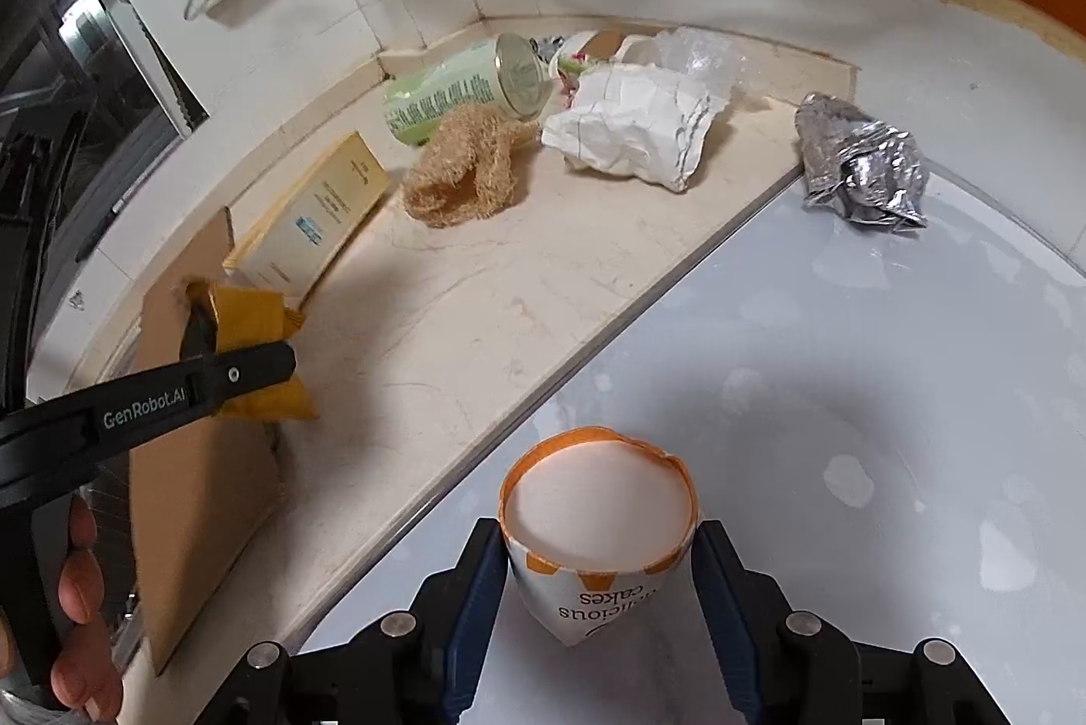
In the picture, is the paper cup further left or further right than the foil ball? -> left
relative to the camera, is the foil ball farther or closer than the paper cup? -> farther
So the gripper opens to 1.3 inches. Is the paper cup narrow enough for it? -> no
